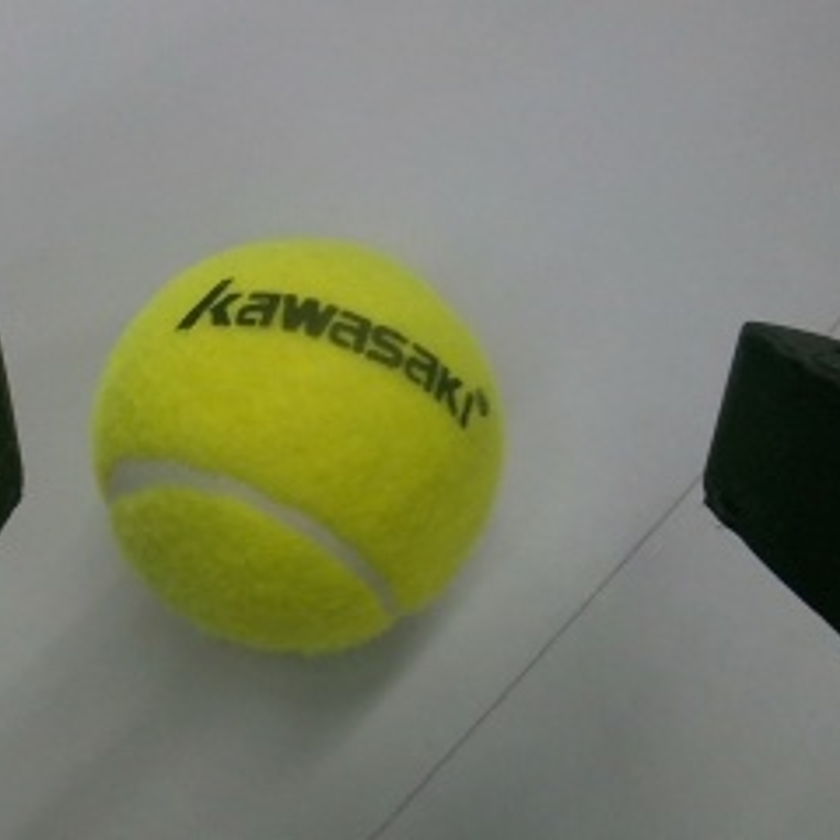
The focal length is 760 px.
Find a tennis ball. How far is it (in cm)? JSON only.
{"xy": [295, 411], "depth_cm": 9.5}
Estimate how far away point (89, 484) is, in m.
0.152
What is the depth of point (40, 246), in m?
0.168
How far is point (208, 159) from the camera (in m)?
0.178
